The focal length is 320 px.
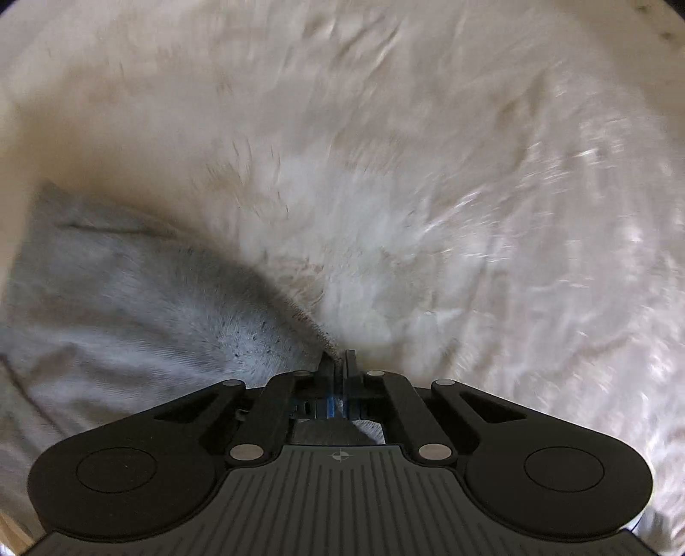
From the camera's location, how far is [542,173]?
0.21 meters

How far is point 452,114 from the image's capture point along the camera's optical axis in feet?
0.68

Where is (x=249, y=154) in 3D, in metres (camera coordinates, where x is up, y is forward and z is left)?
(0.084, 0.186, 0.059)

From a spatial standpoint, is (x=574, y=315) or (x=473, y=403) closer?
(x=473, y=403)

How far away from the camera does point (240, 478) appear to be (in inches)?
2.01

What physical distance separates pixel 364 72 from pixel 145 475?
26.3 cm

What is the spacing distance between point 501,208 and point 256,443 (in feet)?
0.70

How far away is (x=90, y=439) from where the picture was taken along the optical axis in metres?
0.05

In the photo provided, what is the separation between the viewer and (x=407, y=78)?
0.21 m

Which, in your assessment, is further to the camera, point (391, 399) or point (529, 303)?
point (529, 303)

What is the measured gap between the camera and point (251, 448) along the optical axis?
60 mm

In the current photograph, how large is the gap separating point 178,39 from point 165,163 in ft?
0.47

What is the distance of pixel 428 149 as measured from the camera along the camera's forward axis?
19.8 centimetres

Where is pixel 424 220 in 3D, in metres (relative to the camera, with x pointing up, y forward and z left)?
(0.041, 0.194, -0.052)

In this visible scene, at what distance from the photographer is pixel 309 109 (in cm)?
19.4

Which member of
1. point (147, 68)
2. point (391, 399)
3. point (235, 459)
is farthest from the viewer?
point (147, 68)

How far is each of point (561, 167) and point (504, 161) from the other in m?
0.07

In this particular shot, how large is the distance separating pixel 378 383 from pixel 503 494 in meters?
0.06

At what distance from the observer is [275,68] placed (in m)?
0.20

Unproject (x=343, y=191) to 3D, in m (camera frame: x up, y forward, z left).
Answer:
(0.058, 0.188, -0.001)

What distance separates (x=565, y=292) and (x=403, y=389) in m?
0.19

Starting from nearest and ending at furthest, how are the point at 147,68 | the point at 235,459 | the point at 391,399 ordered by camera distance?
1. the point at 235,459
2. the point at 391,399
3. the point at 147,68

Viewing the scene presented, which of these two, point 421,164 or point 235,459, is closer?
point 235,459
